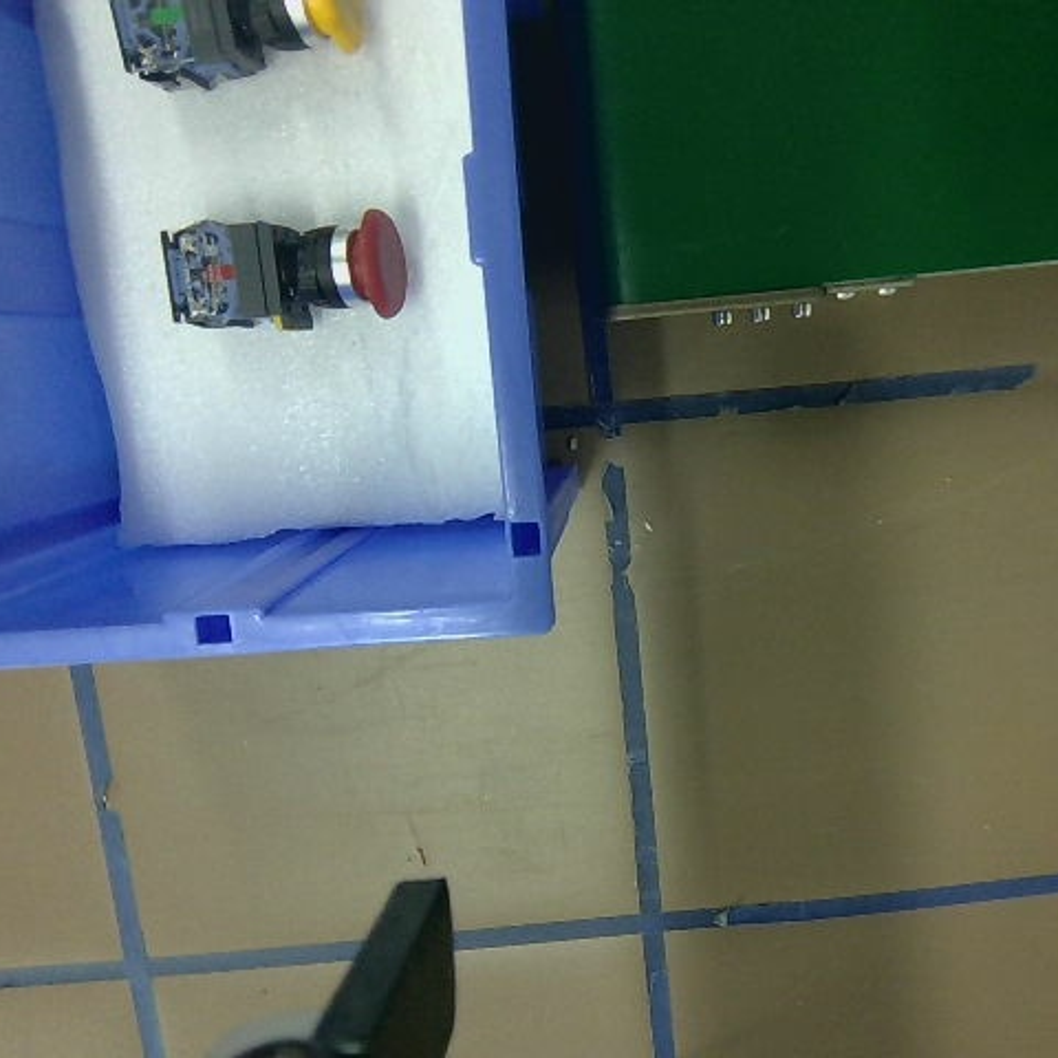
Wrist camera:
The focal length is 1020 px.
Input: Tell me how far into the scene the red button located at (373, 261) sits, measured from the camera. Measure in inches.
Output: 14.2 in
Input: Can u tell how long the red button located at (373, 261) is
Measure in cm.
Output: 3.6 cm
